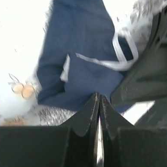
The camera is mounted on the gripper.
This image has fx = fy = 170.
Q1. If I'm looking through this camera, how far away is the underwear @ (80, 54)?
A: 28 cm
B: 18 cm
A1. B

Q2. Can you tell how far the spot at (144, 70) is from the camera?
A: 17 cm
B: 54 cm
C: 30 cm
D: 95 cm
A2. A

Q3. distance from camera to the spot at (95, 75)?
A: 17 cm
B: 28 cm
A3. A

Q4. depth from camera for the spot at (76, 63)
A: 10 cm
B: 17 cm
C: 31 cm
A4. B

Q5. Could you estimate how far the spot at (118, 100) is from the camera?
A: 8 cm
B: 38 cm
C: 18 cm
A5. C

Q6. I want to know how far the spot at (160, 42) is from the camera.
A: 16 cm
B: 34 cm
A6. A

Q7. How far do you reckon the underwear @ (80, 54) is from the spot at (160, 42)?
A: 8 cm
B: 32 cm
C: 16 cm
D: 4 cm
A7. A

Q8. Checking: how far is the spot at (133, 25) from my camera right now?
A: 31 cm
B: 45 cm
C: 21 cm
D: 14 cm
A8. C

